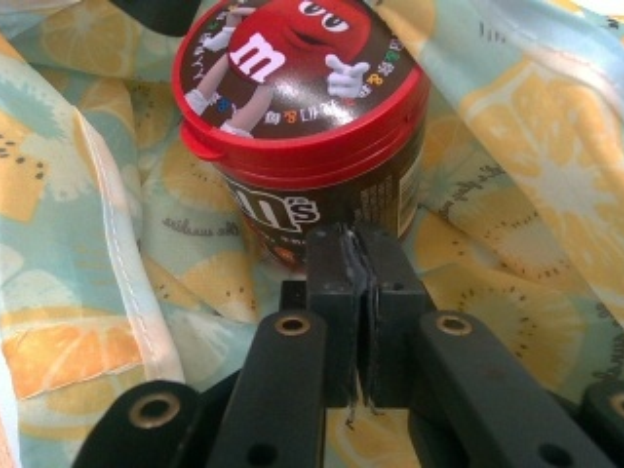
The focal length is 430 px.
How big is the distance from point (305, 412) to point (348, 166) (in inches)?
2.31

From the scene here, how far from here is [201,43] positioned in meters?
0.107

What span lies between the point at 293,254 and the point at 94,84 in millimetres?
123

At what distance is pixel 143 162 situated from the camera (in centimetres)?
17.2

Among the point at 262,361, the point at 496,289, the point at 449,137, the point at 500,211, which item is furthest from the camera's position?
the point at 449,137

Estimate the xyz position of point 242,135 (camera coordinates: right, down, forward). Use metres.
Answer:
(-0.015, -0.021, 0.091)

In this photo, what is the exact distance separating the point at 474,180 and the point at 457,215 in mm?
15

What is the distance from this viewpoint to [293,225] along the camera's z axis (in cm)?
10.3

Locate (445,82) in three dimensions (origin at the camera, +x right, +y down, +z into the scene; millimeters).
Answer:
(29, -32, 90)

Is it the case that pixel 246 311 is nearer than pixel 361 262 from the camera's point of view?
No

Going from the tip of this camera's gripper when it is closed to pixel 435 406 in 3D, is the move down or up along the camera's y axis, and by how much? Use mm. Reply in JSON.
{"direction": "down", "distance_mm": 21}

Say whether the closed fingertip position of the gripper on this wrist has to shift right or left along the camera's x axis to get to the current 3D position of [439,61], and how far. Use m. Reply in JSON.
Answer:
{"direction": "right", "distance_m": 0.018}

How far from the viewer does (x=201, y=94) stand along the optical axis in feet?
0.322

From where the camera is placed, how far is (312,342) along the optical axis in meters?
0.066

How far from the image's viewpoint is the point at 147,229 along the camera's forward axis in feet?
0.504

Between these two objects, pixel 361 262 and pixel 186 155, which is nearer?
pixel 361 262

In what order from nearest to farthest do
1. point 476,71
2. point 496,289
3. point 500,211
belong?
point 476,71 < point 496,289 < point 500,211

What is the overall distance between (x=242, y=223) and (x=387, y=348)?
0.287 ft

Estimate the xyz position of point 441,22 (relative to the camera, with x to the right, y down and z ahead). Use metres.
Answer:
(0.027, -0.043, 0.086)

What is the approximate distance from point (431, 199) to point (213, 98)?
0.295ft

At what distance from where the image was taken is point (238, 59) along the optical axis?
0.100 m

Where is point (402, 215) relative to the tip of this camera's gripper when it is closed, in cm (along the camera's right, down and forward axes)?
(2.0, -1.2, 2.1)

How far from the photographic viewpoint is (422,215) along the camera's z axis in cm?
15.7

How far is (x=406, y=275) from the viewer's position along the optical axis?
0.078m

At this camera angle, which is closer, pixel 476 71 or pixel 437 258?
pixel 476 71

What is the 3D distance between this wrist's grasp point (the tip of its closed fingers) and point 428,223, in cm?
5.5

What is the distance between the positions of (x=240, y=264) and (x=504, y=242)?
8.7 cm
